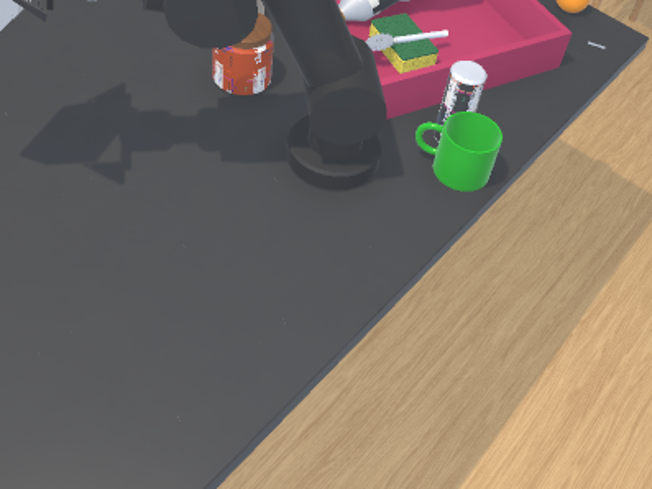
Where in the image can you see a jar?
[247, 61]

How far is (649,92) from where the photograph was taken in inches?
102.61

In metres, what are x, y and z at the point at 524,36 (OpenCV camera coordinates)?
(0.356, -0.376, 1.428)

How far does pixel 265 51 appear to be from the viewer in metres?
1.204

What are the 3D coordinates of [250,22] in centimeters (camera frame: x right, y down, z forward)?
(-8.5, -25.5, 94.6)

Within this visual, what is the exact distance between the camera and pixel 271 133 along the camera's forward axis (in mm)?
1213

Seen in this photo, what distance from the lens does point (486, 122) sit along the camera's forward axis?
117.0 centimetres

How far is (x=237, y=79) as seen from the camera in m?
1.227

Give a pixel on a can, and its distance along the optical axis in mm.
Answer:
(462, 91), 1142 mm

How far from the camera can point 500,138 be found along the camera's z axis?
1143 millimetres

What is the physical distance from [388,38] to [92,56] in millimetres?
446

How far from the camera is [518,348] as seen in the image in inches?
75.60

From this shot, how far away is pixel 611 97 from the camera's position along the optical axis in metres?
2.566
